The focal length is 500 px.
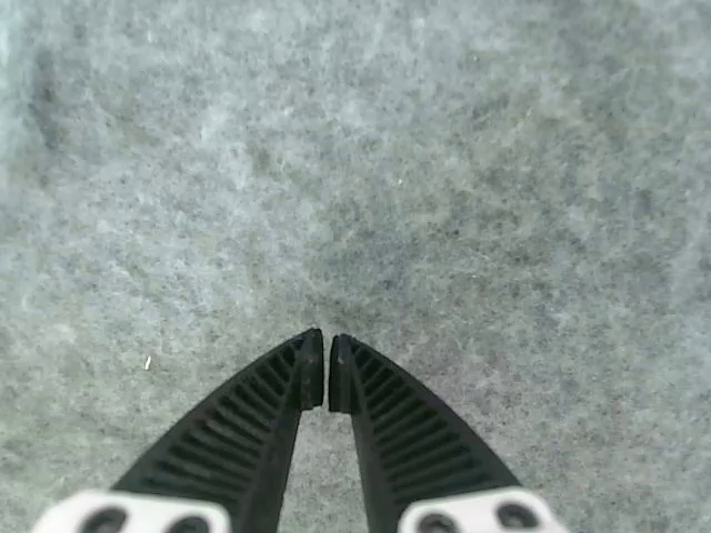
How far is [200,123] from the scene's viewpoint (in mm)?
119

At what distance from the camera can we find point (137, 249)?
4.96 inches

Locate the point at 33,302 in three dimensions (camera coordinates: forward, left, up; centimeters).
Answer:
(12.9, 8.6, -0.9)

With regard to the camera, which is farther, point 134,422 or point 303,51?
point 134,422

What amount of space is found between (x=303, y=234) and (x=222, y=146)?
0.029 meters

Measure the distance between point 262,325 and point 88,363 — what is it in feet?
0.156

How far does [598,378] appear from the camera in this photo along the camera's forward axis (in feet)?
0.445

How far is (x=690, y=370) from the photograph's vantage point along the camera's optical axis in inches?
5.34

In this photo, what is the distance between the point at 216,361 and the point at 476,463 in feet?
0.248

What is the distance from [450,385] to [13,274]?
0.382 feet

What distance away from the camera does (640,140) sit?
0.397 ft

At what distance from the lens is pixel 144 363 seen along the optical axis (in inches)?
5.24

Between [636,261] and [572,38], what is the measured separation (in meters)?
0.057

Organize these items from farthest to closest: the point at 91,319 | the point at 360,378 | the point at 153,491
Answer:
the point at 91,319
the point at 360,378
the point at 153,491

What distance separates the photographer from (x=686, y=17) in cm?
11.4

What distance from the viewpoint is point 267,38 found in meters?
0.115

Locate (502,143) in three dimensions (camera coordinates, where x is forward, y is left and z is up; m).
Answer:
(0.121, -0.033, 0.030)

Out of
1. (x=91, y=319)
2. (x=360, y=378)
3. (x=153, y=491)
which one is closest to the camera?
(x=153, y=491)

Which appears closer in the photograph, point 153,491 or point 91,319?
point 153,491

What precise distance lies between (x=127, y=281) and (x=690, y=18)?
149 millimetres

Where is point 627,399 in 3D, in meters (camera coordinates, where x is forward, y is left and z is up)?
(0.137, -0.071, -0.036)

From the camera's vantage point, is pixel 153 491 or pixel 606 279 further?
pixel 606 279

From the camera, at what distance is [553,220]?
12.6 cm
